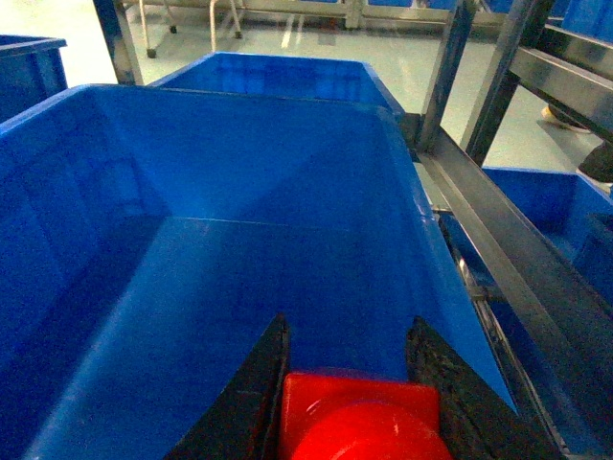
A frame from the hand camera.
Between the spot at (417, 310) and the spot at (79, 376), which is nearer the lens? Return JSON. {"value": "spot at (417, 310)"}
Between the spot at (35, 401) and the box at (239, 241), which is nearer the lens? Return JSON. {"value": "spot at (35, 401)"}
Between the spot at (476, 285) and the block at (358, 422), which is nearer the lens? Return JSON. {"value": "block at (358, 422)"}
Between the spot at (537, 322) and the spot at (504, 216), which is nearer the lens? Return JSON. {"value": "spot at (537, 322)"}
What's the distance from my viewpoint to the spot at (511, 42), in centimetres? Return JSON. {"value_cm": 68.7}
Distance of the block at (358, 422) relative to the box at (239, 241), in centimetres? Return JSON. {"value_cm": 41.2}
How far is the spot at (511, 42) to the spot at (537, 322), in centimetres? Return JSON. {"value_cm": 53.0}
